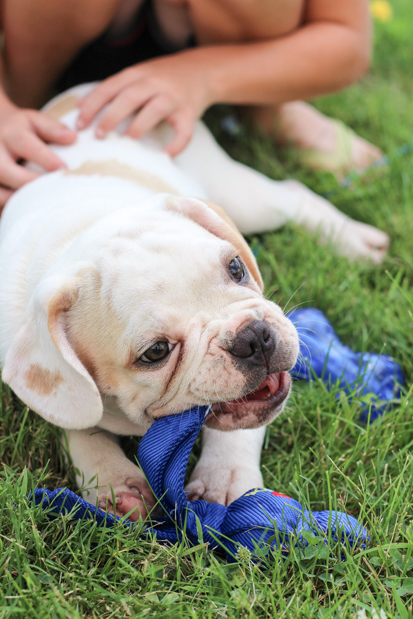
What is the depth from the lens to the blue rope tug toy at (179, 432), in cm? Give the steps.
Edges: (49, 513), (328, 319)
Actual size parallel to the image plane ≈ 15.5 cm
Size in pixels = sqrt((328 - 49)^2 + (513 - 319)^2) = 340 px
Focal length ≈ 1350 px
Depth = focal length * actual size / size in pixels = 1350 * 15.5 / 340 = 61.5 cm
